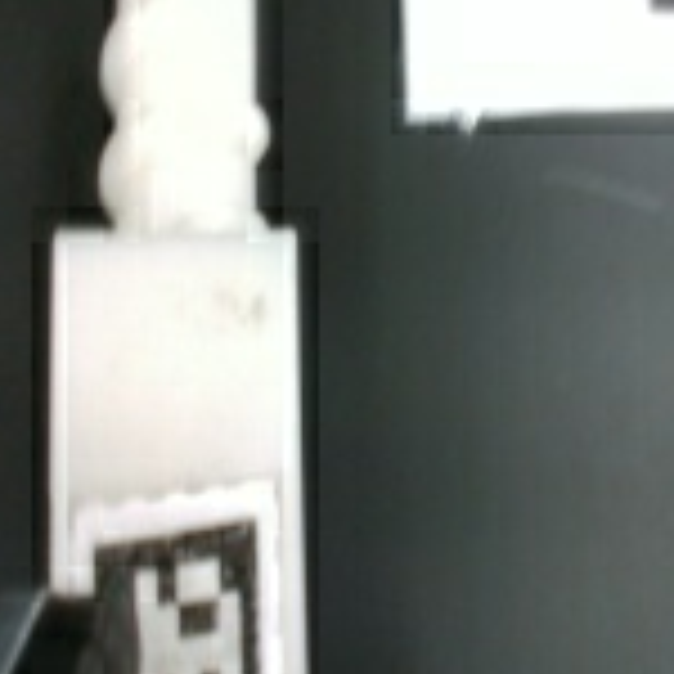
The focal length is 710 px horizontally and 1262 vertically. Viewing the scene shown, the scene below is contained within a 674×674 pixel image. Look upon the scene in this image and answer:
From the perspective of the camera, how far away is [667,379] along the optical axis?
134 millimetres

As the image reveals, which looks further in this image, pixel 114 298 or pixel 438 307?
pixel 438 307

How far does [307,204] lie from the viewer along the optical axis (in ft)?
0.418

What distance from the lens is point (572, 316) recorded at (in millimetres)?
132

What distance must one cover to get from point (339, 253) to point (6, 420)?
0.055 meters

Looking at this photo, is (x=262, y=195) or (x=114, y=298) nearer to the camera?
(x=114, y=298)

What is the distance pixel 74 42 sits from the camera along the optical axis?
125 millimetres

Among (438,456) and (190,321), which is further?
(438,456)

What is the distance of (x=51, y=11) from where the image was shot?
0.408 feet

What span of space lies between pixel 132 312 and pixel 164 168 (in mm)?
12

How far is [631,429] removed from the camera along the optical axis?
132mm

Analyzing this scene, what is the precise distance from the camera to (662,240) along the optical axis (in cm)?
13.6

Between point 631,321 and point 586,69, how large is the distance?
0.029 metres

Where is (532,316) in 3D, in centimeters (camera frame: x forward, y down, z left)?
(13.1, -0.2, -3.7)

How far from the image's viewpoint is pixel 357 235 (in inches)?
5.05

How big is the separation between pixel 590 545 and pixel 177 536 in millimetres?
75

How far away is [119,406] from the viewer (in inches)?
3.86

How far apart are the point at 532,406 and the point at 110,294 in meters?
0.074

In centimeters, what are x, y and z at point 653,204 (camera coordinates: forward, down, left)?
(13.7, -1.5, -6.3)

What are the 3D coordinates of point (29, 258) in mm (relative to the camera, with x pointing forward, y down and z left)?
(121, -7, 50)
